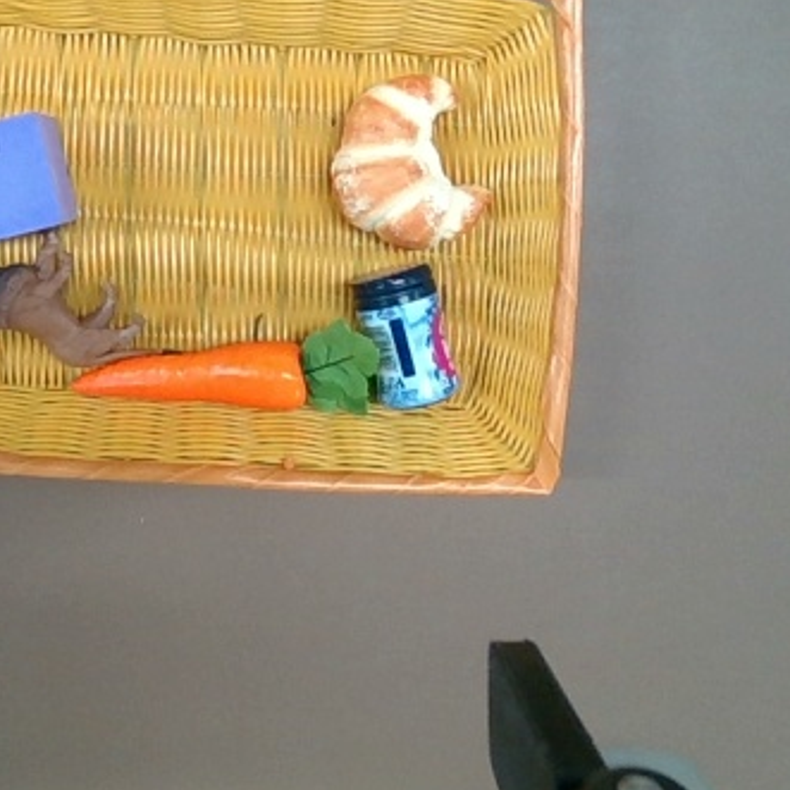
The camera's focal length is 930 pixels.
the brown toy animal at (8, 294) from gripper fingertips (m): 0.408
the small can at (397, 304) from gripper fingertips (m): 0.366
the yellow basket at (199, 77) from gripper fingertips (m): 0.434
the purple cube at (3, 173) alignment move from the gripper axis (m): 0.136 left, 0.100 up
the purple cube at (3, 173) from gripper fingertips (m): 0.386
